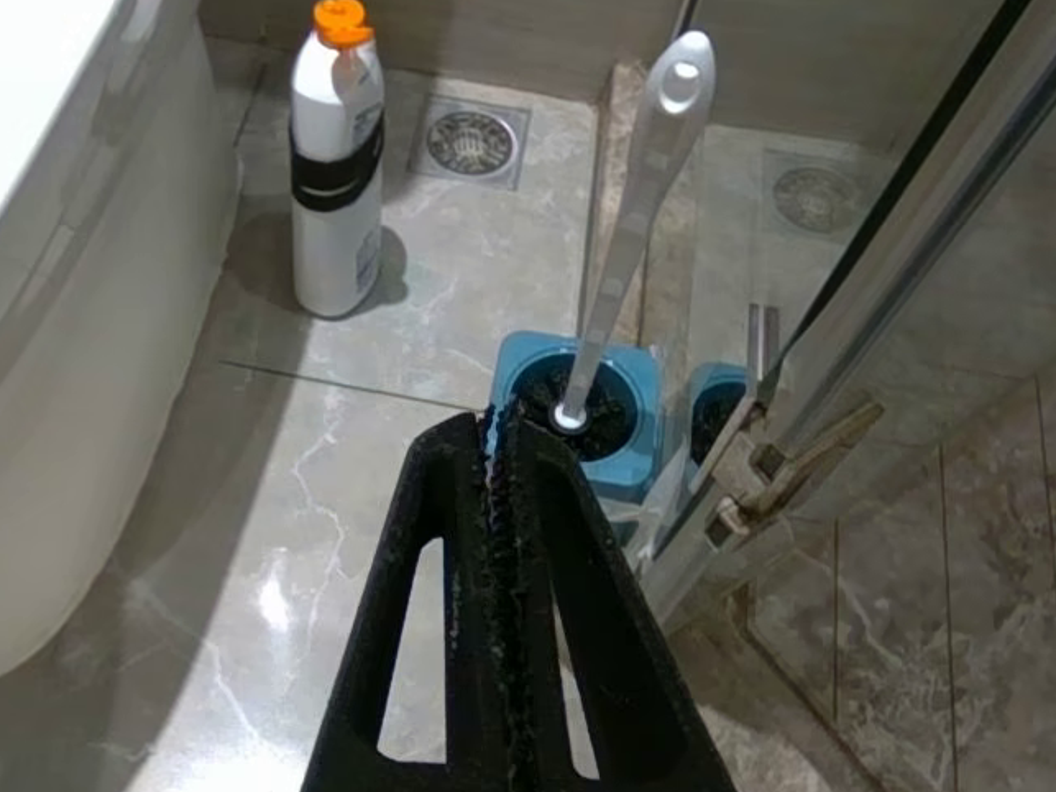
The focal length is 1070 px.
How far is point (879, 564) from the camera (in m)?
0.750
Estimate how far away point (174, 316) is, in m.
0.797
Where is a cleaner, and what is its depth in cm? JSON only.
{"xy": [335, 87], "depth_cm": 65.3}
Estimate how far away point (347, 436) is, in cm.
80.8
